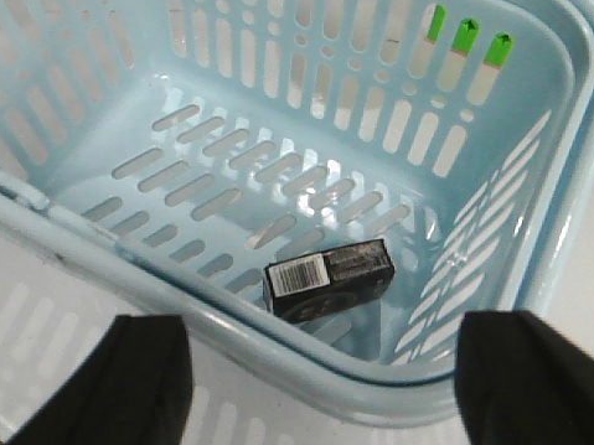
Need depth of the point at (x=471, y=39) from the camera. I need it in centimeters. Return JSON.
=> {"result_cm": 32.1}
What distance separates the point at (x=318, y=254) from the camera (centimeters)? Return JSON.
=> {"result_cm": 34.8}
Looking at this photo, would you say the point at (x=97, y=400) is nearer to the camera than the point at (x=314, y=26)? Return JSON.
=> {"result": true}
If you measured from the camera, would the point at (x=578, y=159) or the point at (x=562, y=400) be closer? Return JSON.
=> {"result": "point at (x=562, y=400)"}
